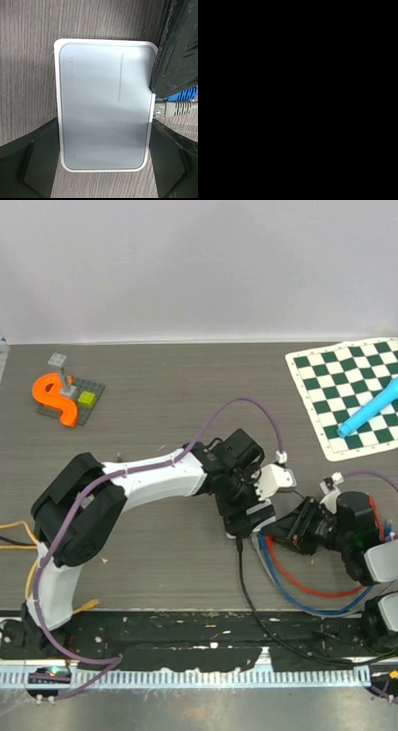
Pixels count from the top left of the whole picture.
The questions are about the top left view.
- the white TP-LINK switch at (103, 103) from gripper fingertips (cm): 3
